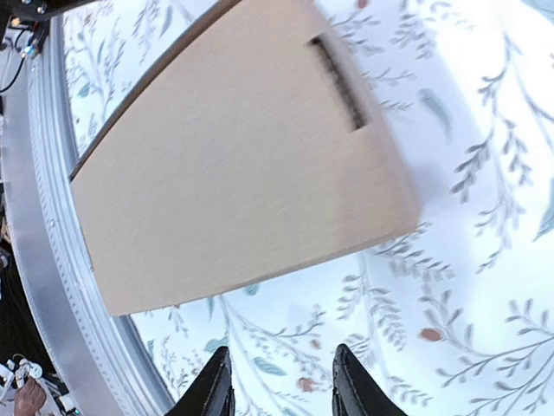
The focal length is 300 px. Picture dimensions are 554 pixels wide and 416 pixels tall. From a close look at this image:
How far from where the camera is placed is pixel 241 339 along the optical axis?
0.563 feet

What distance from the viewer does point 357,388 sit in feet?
0.212

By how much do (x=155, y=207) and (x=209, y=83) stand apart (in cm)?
5.5

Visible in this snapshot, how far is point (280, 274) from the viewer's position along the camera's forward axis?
9.0 centimetres

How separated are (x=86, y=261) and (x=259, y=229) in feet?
0.913

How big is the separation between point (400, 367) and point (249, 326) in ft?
0.293

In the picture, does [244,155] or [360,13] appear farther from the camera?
[360,13]

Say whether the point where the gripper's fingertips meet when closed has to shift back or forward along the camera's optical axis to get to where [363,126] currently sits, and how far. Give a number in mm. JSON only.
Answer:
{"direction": "back", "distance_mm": 22}

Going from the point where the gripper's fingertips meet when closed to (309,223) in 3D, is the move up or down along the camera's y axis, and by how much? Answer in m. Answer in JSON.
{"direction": "up", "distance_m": 0.048}

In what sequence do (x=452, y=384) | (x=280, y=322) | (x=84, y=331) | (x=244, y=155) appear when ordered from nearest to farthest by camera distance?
(x=244, y=155) → (x=452, y=384) → (x=280, y=322) → (x=84, y=331)

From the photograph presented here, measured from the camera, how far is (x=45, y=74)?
1.031ft

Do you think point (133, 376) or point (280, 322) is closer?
point (280, 322)

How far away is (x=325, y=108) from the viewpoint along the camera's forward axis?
0.076 meters

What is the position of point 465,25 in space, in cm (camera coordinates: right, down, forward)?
(7.9, -7.6, 9.1)

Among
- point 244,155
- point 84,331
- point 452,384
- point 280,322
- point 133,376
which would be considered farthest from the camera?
point 84,331

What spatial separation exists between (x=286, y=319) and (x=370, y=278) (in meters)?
0.053

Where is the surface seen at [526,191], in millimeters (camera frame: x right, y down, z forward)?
(100, -6, 90)

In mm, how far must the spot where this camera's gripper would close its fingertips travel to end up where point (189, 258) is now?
51

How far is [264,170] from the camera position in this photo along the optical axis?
8.7cm

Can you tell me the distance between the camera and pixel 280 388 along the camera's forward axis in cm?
16.2

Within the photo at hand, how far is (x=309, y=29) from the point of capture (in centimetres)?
7.4

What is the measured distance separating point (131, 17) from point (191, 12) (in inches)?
3.26

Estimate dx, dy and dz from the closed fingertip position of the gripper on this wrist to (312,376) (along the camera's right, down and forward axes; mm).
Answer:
(18, 44, 56)

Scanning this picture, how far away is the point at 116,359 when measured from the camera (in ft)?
0.910

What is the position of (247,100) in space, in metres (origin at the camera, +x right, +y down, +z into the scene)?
(-0.010, -0.033, 0.087)

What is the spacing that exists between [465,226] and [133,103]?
152 mm

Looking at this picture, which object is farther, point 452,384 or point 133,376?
point 133,376
